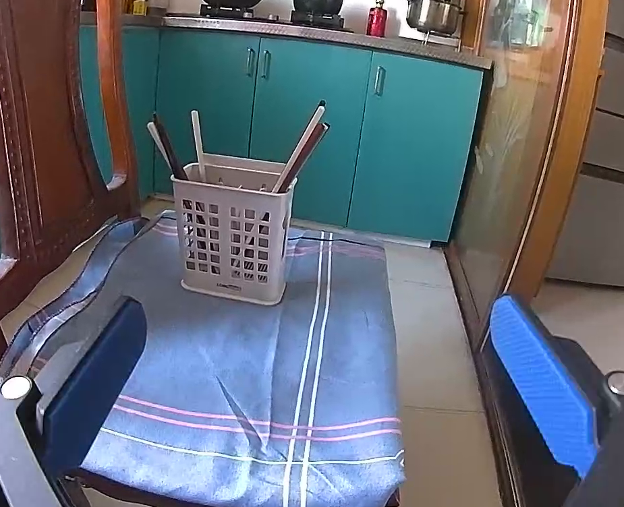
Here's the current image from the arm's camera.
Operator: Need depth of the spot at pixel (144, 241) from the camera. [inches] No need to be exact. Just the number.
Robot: 23
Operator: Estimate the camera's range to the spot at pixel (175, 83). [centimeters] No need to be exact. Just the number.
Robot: 143
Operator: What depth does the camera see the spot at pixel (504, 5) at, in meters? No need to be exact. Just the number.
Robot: 1.15
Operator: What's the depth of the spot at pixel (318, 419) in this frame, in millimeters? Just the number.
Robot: 355
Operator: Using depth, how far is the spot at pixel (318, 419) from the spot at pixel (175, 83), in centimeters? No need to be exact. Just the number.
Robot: 143
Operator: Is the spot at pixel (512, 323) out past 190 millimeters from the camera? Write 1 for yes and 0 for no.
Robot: 0
